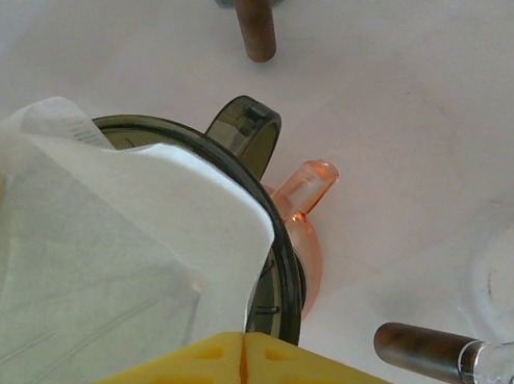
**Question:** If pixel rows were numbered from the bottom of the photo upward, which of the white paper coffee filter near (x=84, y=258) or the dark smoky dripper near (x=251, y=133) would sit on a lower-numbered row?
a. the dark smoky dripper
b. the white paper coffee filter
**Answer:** b

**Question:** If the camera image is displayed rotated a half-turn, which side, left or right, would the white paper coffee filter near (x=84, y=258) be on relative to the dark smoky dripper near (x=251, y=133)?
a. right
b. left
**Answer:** a

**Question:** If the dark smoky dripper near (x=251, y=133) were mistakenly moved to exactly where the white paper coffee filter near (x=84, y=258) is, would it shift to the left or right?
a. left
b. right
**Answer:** a

